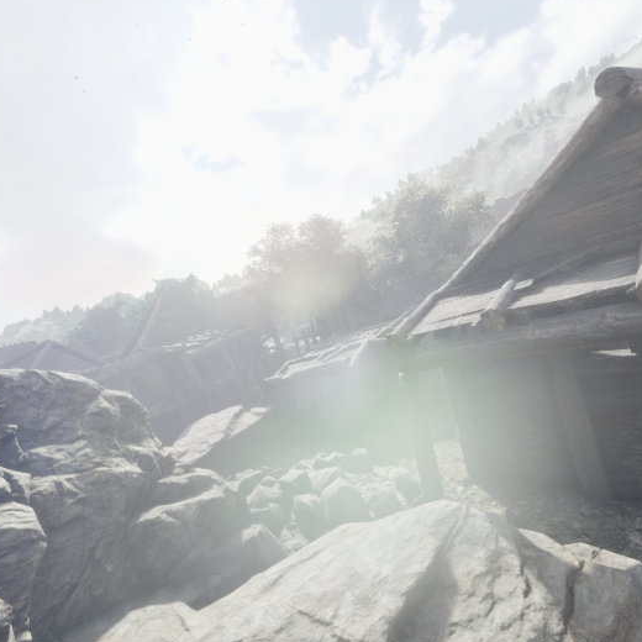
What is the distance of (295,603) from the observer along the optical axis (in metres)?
5.48

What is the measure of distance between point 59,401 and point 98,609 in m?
3.61

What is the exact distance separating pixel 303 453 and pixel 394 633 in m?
11.2

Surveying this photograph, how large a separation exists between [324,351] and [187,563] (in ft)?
40.3

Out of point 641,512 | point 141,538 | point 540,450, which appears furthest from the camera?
point 540,450

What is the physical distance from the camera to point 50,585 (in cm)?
517

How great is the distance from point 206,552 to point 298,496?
8.37 ft

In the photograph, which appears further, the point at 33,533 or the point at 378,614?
the point at 378,614

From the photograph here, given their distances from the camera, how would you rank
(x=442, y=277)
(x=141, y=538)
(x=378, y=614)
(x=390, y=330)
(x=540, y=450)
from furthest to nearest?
(x=442, y=277) > (x=390, y=330) > (x=540, y=450) > (x=141, y=538) > (x=378, y=614)

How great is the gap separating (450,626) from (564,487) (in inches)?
222

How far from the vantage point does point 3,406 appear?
251 inches

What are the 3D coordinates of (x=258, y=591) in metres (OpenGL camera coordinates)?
(-1.00, -4.35, -6.21)

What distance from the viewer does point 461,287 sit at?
9660mm

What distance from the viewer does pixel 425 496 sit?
8.87m

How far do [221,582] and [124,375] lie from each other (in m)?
17.8

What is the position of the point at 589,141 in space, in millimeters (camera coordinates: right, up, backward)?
(4783, 3182, -7141)

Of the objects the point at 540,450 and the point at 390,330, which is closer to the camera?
the point at 540,450

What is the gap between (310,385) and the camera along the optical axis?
16.8 metres

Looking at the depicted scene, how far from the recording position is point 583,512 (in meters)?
7.99

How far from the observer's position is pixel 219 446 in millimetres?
14927

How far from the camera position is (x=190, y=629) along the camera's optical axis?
530cm

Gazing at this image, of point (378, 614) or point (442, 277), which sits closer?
point (378, 614)

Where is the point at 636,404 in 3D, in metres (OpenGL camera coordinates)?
(6.12, -1.64, -7.66)
